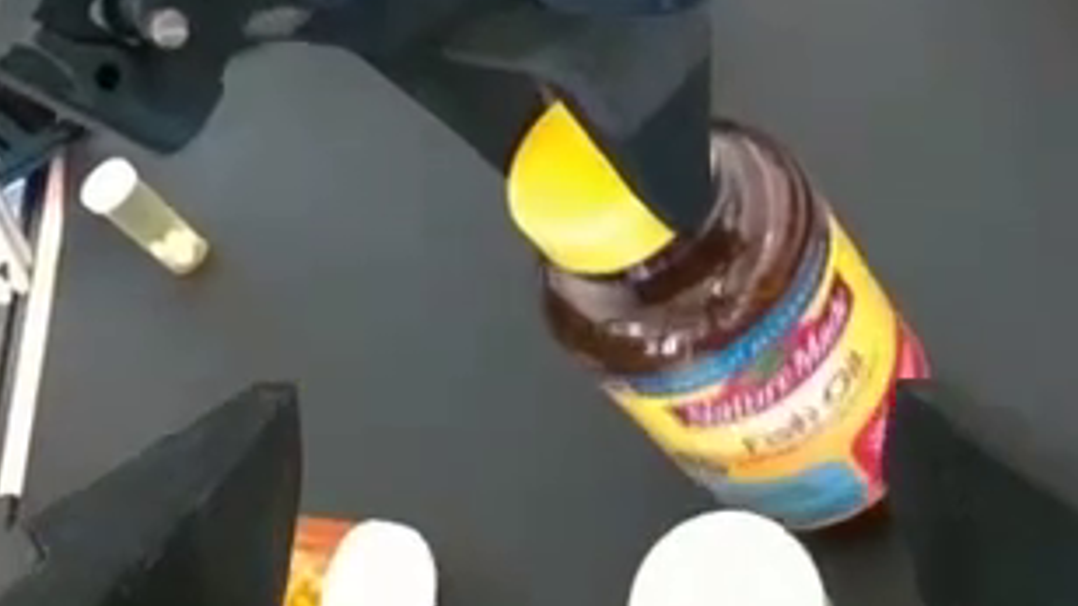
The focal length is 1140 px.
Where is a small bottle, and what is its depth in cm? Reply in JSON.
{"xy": [743, 341], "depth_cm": 24.6}
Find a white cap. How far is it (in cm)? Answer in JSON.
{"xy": [729, 590], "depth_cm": 25.9}
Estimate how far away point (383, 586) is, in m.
0.357
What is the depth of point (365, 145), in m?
0.547
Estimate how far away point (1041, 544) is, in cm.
8.1
